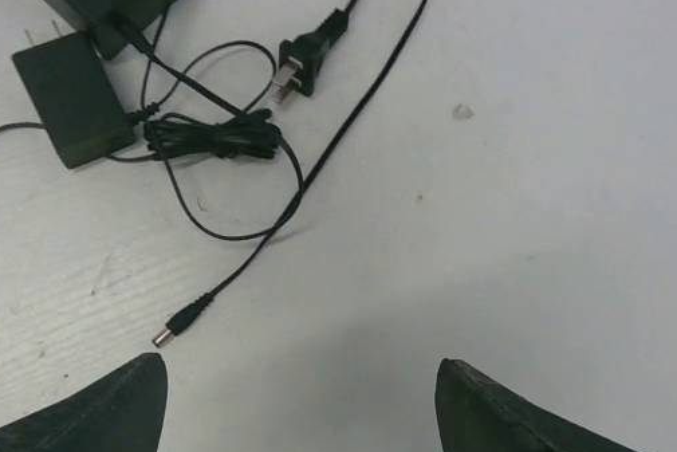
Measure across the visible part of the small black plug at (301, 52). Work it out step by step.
True size ~ 2.1 cm
Edge pixels: (283, 42), (322, 63)
Apparent size = sqrt((322 - 283)**2 + (63 - 42)**2) = 44 px
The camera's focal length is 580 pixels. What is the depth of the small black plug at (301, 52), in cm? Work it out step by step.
Depth = focal length * true size / apparent size = 580 * 2.1 / 44 = 27.7 cm
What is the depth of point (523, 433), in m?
0.092
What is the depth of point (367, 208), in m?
0.298
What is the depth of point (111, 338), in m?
0.276
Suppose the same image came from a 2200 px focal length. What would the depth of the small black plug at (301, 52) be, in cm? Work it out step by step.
Depth = focal length * true size / apparent size = 2200 * 2.1 / 44 = 105.0 cm
